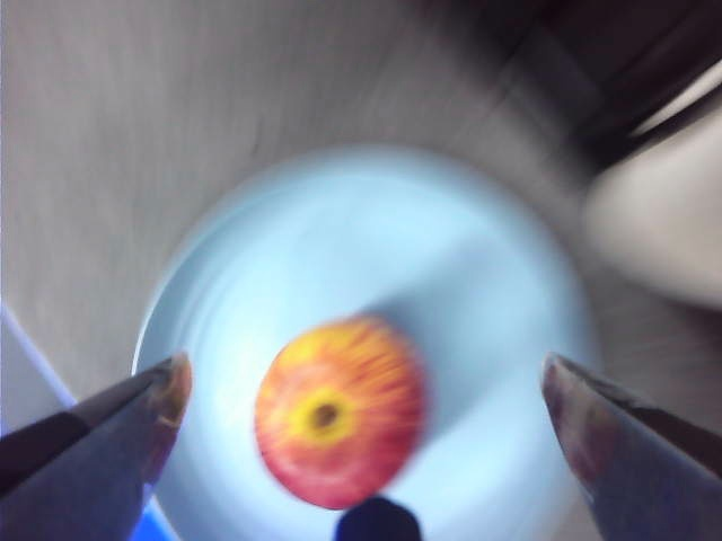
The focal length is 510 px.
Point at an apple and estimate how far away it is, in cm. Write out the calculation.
Position in the image: (342, 399)
Opposite edges: (282, 349), (399, 467)
Size in the image = sqrt((399 - 282)^2 + (467 - 349)^2) = 166 px
True size: about 5.9 cm
Distance = focal length * true size / size in the image = 510 * 5.9 / 166 = 18.1 cm
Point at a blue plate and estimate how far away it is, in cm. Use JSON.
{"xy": [336, 233], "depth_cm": 24.6}
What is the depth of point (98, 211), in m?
0.260
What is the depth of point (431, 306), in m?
0.246
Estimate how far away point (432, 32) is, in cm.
25.7
